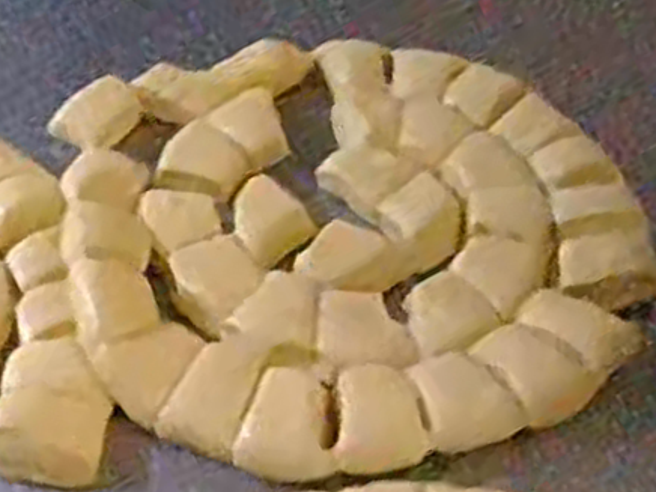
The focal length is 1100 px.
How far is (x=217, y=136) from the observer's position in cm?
62.9

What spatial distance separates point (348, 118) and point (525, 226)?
0.128 meters

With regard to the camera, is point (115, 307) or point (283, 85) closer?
point (115, 307)

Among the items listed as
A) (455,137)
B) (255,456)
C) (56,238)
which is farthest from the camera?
(455,137)

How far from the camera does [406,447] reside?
0.506 m

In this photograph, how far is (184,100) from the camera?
654mm

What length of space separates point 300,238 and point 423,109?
115 mm

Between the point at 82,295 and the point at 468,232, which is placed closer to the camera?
the point at 82,295

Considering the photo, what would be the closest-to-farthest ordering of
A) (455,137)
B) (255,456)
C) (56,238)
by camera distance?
1. (255,456)
2. (56,238)
3. (455,137)

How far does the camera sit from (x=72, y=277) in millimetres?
537

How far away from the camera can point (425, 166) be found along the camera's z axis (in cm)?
61.9

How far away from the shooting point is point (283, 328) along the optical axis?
54.6 centimetres

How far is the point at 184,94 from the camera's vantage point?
657mm

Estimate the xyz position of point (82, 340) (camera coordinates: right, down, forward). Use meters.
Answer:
(-0.120, 0.046, 0.525)

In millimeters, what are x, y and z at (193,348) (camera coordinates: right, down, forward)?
(-66, 50, 537)

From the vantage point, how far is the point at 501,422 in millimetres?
521

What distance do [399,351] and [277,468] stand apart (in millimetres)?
87

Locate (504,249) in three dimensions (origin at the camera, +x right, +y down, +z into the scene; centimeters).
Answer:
(9.2, 0.2, 58.6)

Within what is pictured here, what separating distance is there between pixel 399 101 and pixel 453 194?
7.6cm

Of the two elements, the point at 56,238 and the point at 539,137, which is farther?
the point at 539,137

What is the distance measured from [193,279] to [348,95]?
0.170 metres

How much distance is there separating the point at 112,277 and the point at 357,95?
0.660 ft

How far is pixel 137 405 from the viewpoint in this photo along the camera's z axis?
52.0 cm
